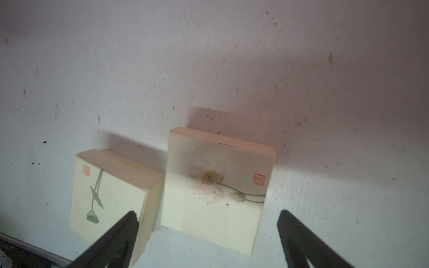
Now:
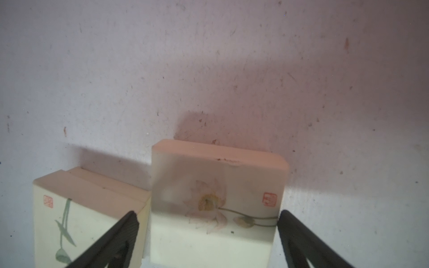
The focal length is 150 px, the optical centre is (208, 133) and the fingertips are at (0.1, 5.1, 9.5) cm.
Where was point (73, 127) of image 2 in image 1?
[105, 116]
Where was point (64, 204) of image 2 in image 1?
[97, 173]
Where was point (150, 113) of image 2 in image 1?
[167, 107]
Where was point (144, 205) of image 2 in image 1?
[157, 181]
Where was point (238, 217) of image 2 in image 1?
[233, 192]
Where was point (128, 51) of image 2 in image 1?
[154, 58]
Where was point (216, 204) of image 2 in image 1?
[216, 179]
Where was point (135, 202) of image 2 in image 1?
[151, 178]
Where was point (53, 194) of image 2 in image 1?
[90, 165]
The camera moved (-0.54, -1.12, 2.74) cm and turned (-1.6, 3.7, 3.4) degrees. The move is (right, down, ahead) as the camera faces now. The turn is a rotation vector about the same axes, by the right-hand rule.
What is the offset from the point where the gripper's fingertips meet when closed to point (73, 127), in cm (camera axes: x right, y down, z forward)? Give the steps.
Same point in image 1: (105, 116)
Lens distortion: small
Without the rotation = (105, 116) rotated by (1.6, -3.7, -3.4) degrees = (89, 118)
Shift in x = 89 − 73 = 16 px
Pixels from centre = 89 − 208 = -119 px
Depth = (focal length × move right − pixels from centre × move ahead) / shift = (150 × (-0.54) − (-119) × 2.74) / 16 = (-81 − (-326.06)) / 16 = 245.06 / 16 = 15.3 cm
Right of the camera = (x − centre x) × depth / focal length = (73 − 208) × 15.3 / 150 = -13.8 cm
Down from the camera = (y − centre y) × depth / focal length = (127 − 133) × 15.3 / 150 = -0.6 cm
From the fingertips = (right, down, depth) − fingertips = (-13.8, -0.6, 15.3) − (0.1, 5.1, 9.5) = (-13.9, -5.7, 5.8) cm
If I closed now, would that point be between the fingertips? no
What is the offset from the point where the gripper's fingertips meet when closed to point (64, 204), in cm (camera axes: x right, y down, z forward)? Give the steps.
Same point in image 1: (97, 173)
Lens distortion: small
Without the rotation = (97, 173) rotated by (1.6, -3.7, -3.4) degrees = (85, 178)
Shift in y = 178 − 204 = -26 px
Pixels from centre = 178 − 133 = 45 px
Depth = (focal length × move down − pixels from centre × move ahead) / shift = (150 × (-1.12) − 45 × 2.74) / (-26) = (-168 − 123.3) / (-26) = -291.3 / (-26) = 11.2 cm
Right of the camera ≈ -10.8 cm
Down from the camera ≈ 4.9 cm
From the fingertips = (right, down, depth) − fingertips = (-10.8, 4.9, 11.2) − (0.1, 5.1, 9.5) = (-10.9, -0.2, 1.7) cm
If I closed now, would that point be between the fingertips? no
